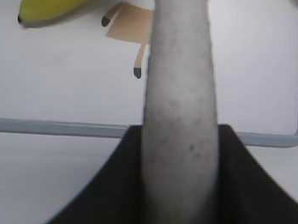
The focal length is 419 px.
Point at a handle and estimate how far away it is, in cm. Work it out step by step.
Pixel: (179, 53)
Edge pixels: (145, 108), (216, 108)
Apparent size = 216 − 145 = 71 px
Real size ≈ 1.6 cm
Depth = focal length × real size / apparent size = 419 × 1.6 / 71 = 9.4 cm
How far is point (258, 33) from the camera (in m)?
0.28
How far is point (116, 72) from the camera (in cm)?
27.4
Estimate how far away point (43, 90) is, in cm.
26.9
